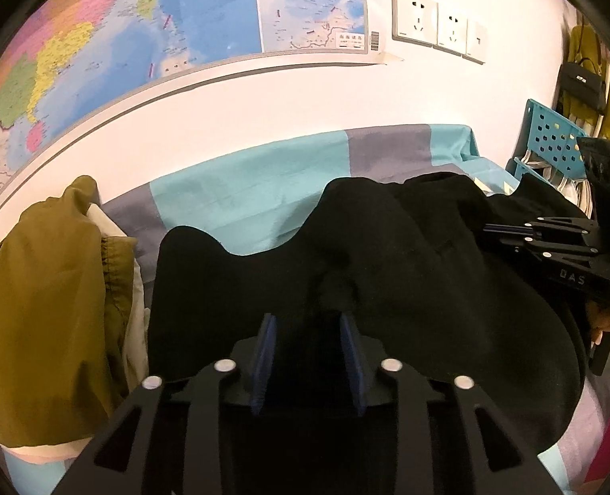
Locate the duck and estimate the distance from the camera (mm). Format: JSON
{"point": null, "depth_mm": null}
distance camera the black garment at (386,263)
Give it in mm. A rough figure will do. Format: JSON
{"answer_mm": 145}
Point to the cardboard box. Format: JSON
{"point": null}
